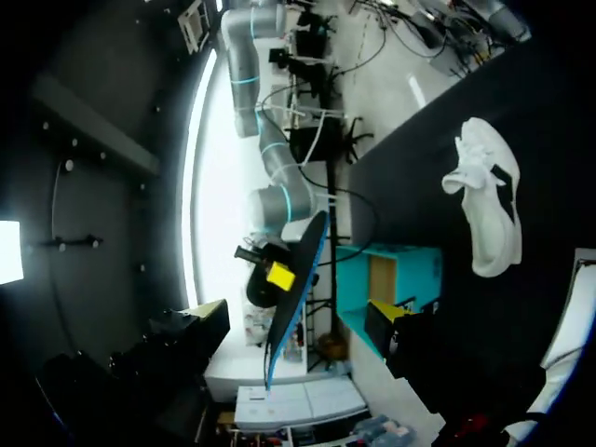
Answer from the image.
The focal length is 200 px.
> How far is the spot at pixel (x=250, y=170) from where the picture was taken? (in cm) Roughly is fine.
Somewhere near 315 centimetres.
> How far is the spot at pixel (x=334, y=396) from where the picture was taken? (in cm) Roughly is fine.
About 211 centimetres.
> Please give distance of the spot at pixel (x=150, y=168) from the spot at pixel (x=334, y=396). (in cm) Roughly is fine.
Close to 438 centimetres.
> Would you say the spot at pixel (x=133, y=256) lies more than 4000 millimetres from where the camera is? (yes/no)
No
